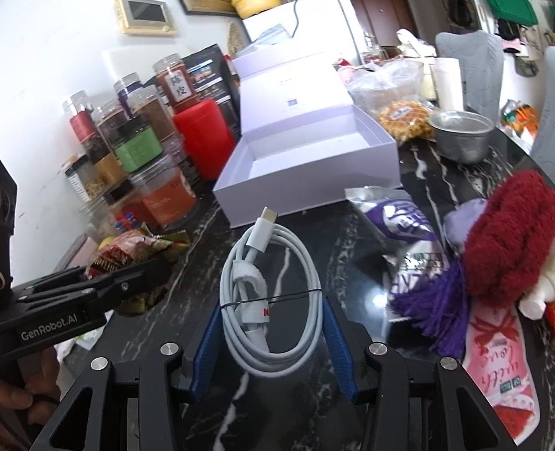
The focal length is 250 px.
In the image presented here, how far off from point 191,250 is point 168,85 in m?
0.32

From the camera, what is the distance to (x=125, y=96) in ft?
1.25

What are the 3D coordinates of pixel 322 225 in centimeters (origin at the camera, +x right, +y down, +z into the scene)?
(4.8, 0.0, 26.4)

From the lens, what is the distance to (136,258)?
143 mm

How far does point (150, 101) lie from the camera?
0.34 m

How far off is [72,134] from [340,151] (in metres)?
0.52

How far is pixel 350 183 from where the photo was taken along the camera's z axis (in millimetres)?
270

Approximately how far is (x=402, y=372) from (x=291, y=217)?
0.24m

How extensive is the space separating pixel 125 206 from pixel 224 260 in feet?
0.70

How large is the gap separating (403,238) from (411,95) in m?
0.35

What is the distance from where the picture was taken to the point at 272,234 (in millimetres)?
127

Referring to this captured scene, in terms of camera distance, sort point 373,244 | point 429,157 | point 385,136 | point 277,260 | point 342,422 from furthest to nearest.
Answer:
1. point 429,157
2. point 385,136
3. point 277,260
4. point 373,244
5. point 342,422

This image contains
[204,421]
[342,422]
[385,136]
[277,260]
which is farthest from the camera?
[385,136]

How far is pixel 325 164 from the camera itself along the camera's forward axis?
259mm

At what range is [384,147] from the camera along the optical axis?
0.24m

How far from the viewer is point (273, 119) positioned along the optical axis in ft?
1.46

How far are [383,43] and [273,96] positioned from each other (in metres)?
3.75

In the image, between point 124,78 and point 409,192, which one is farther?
point 124,78

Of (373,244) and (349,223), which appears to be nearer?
(373,244)

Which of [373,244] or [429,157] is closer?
[373,244]

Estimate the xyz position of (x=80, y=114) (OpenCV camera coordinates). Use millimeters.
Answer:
(-380, -220, 332)

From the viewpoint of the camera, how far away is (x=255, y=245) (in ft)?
0.38

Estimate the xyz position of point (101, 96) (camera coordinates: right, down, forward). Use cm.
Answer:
(-39.8, -30.1, 40.4)
